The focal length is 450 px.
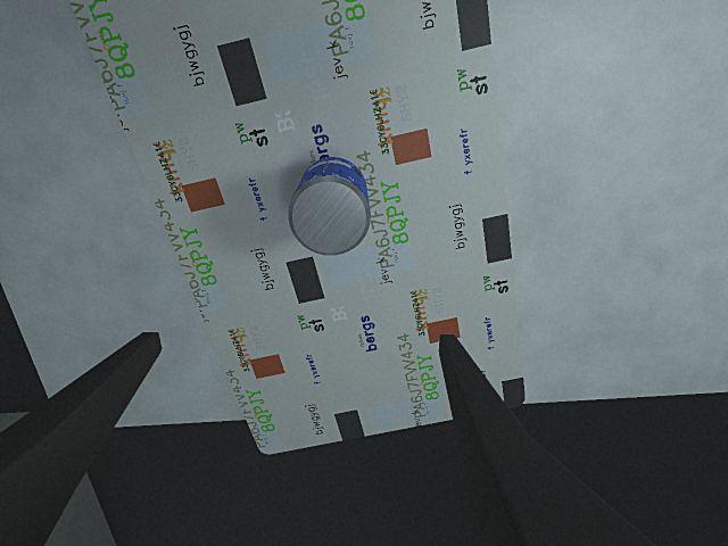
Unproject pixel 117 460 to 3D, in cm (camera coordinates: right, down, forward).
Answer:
(-79.3, 60.3, 143.8)

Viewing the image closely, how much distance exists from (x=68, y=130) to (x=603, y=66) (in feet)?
1.832

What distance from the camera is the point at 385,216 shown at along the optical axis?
513 mm

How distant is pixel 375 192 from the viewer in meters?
0.502

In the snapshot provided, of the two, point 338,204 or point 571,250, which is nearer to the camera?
point 338,204

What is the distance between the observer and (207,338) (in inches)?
22.58

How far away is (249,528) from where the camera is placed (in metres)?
1.581

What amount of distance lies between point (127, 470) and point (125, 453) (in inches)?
2.91

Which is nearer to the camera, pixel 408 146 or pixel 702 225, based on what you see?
pixel 408 146

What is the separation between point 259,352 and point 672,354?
0.553 meters

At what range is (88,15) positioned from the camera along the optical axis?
426mm

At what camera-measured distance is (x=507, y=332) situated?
22.82 inches

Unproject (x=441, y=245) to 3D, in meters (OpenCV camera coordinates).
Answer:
(0.092, -0.033, 0.529)

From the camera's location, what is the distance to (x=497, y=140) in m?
0.482

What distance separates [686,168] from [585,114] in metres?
0.140

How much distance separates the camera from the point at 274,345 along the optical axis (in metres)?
0.578
